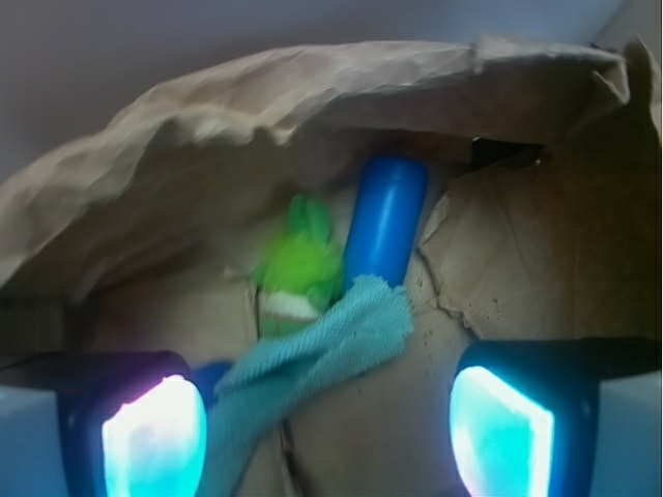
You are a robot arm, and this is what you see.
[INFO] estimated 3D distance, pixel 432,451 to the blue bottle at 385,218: 5.0 inches
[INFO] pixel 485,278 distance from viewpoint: 7.7 inches
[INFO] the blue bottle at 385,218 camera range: 6.6 inches
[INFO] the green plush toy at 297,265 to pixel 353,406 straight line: 3.5 inches
